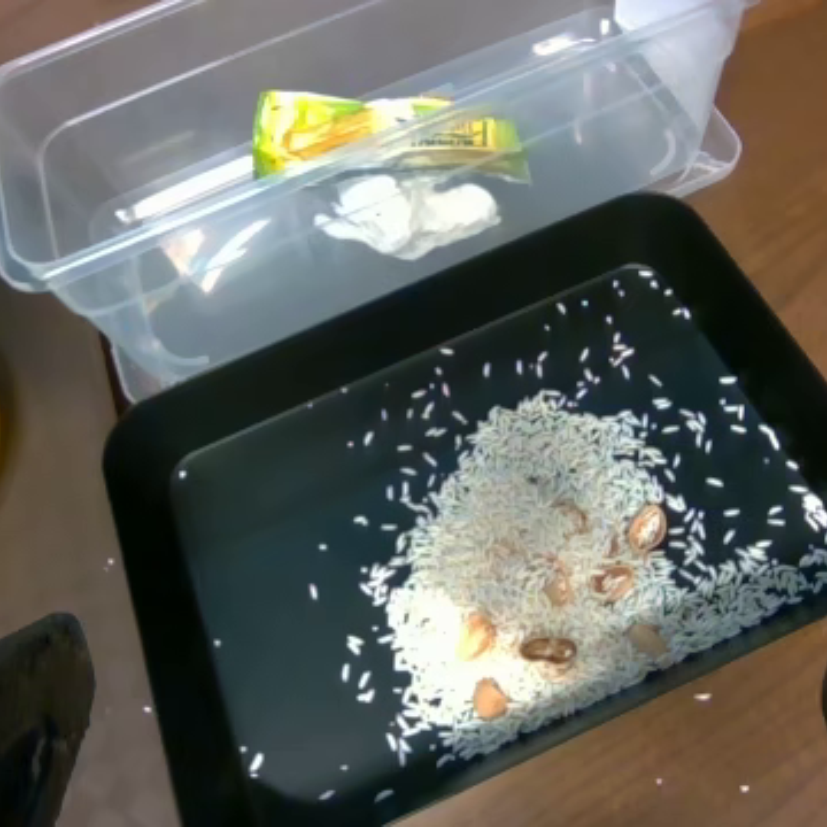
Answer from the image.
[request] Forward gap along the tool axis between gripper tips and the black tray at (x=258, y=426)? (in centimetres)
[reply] Around 23.2 centimetres
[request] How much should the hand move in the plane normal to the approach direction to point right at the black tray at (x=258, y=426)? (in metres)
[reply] 0.087 metres to the left, then 0.075 metres down
